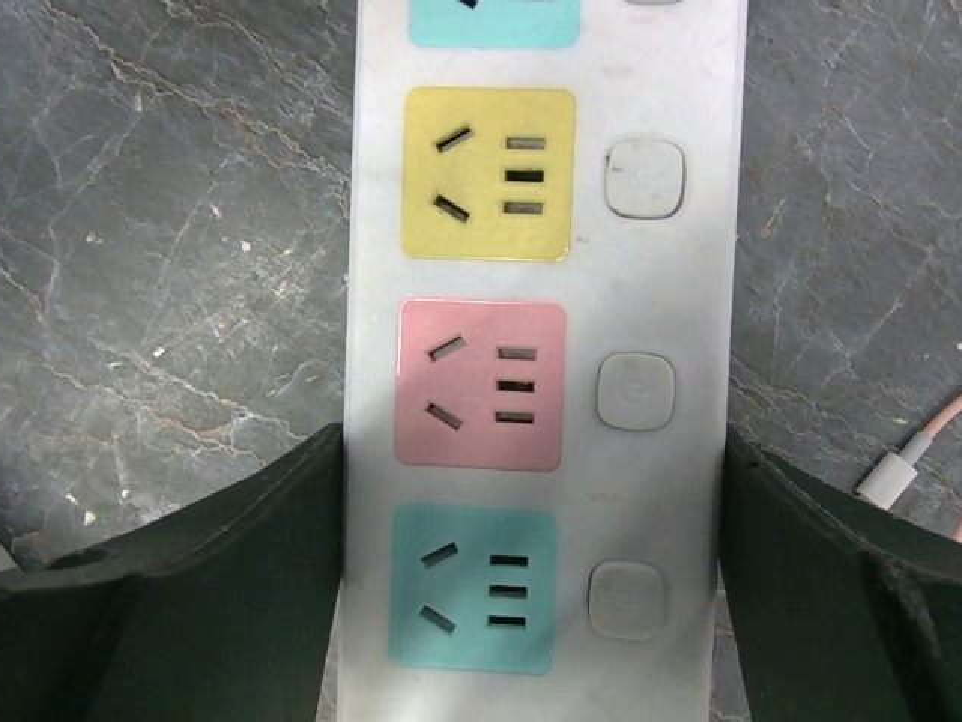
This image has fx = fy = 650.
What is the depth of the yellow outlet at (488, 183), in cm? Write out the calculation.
True size: about 3.2 cm
Endpoints: (486, 259), (491, 89)
Size in the image = sqrt((491 - 486)^2 + (259 - 89)^2) = 170 px
Depth = focal length * true size / size in the image = 650 * 3.2 / 170 = 12.2 cm
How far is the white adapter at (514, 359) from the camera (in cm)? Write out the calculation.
True size: about 7.4 cm
Endpoints: (348, 353), (727, 367)
Size in the image = sqrt((727 - 348)^2 + (367 - 353)^2) = 379 px
Depth = focal length * true size / size in the image = 650 * 7.4 / 379 = 12.7 cm
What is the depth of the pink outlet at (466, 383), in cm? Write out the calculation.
True size: about 3.2 cm
Endpoints: (397, 381), (562, 388)
Size in the image = sqrt((562 - 397)^2 + (388 - 381)^2) = 165 px
Depth = focal length * true size / size in the image = 650 * 3.2 / 165 = 12.6 cm
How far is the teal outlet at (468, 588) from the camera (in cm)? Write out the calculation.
True size: about 3.2 cm
Endpoints: (392, 586), (556, 592)
Size in the image = sqrt((556 - 392)^2 + (592 - 586)^2) = 164 px
Depth = focal length * true size / size in the image = 650 * 3.2 / 164 = 12.7 cm
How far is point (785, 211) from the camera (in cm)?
17.2
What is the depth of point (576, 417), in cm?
12.7
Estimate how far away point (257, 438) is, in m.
0.158
